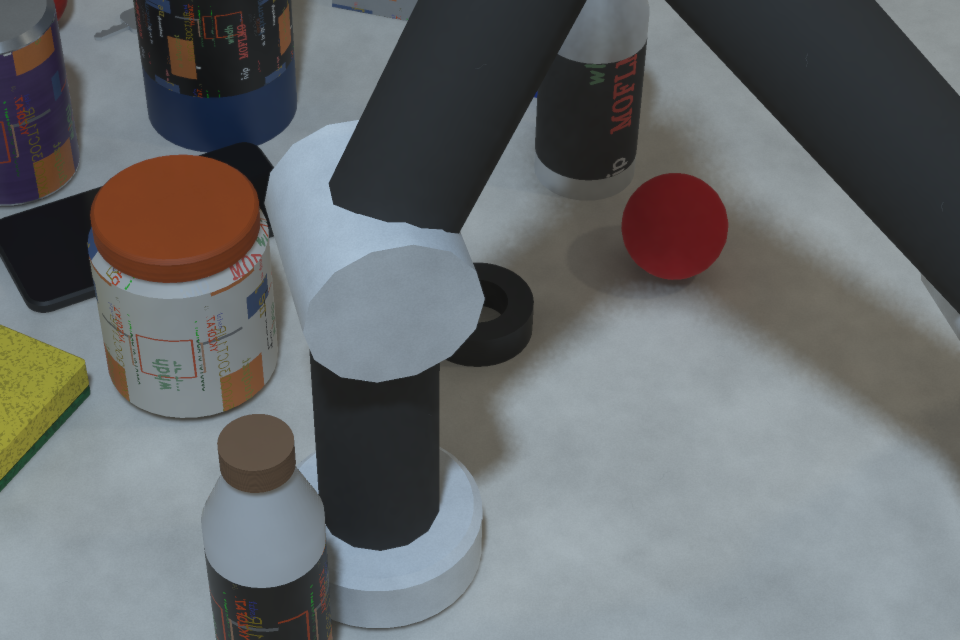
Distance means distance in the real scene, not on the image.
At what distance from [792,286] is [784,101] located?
0.360m

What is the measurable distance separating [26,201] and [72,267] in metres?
0.066

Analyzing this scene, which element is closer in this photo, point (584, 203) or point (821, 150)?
point (821, 150)

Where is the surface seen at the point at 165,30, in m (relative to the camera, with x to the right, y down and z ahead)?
(-0.172, -0.158, 1.060)

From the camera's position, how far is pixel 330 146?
76.5 centimetres

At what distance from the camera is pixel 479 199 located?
1088 mm

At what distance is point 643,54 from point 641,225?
0.097 m

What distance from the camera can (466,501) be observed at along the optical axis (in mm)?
884

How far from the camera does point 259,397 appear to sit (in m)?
0.977

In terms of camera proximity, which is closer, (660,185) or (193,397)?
(193,397)

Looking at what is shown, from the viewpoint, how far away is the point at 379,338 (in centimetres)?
75.3

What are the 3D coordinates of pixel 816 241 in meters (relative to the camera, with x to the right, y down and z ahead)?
(0.186, -0.043, 1.068)

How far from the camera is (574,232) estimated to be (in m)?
1.070

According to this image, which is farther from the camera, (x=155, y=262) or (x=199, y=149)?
(x=199, y=149)

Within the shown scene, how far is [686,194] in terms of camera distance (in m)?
1.008

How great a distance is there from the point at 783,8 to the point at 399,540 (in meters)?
0.315

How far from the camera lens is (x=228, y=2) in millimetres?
1043

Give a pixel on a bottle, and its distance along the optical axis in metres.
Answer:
[265, 538], 0.766 metres
